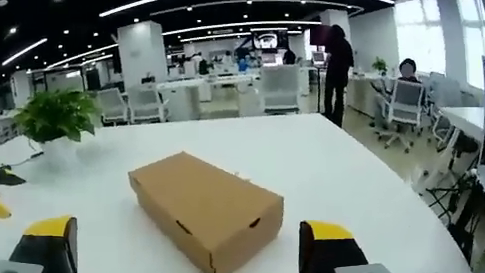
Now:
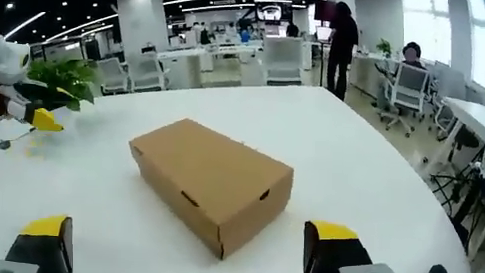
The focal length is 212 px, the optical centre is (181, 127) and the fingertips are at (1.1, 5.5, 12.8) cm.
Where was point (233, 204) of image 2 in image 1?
[224, 232]
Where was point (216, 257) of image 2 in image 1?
out of view
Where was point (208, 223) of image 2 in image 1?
[201, 249]
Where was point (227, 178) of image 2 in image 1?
[219, 208]
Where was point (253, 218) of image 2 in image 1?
[245, 245]
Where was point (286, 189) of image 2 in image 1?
[277, 217]
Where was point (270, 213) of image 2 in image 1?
[262, 240]
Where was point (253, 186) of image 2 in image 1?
[244, 215]
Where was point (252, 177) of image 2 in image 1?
[243, 206]
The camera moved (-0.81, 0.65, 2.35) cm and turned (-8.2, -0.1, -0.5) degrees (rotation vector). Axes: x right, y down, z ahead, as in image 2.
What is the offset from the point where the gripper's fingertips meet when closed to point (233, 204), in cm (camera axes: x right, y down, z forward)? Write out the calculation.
In image 1: (224, 232)
Lens distortion: too large to triangulate
Estimated depth ≈ 24.2 cm
Right of the camera ≈ 6.4 cm
Down from the camera ≈ 9.5 cm
From the fingertips = (right, down, depth) - fingertips = (6.4, 9.5, 24.2) - (1.1, 5.5, 12.8) = (5.3, 4.0, 11.4) cm
Between the fingers? no
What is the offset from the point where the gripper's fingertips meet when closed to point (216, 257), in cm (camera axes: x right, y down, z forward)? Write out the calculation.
In image 1: out of view, so can't triangulate
Estimated depth ≈ 26.6 cm
Right of the camera ≈ 5.1 cm
Down from the camera ≈ 19.2 cm
From the fingertips = (right, down, depth) - fingertips = (5.1, 19.2, 26.6) - (1.1, 5.5, 12.8) = (4.0, 13.7, 13.8) cm
Between the fingers? no
